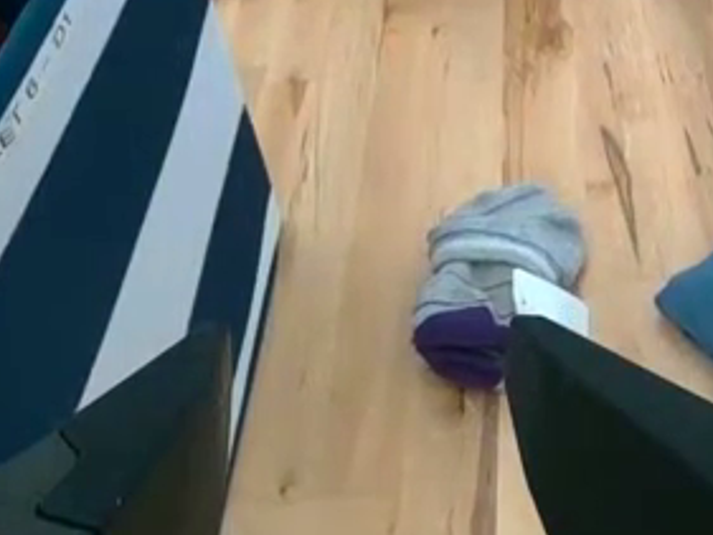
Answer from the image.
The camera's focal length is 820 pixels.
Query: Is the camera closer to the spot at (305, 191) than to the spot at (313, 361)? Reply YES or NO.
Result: NO
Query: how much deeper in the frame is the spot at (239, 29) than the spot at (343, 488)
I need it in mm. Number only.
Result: 266
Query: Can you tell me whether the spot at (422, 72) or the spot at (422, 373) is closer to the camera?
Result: spot at (422, 373)
